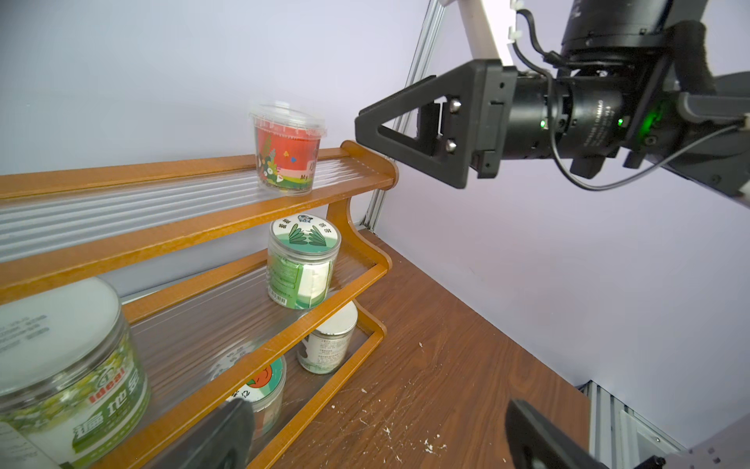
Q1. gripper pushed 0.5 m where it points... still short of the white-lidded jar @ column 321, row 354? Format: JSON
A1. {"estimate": false}

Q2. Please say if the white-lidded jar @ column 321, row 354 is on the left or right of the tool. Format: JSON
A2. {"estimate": "left"}

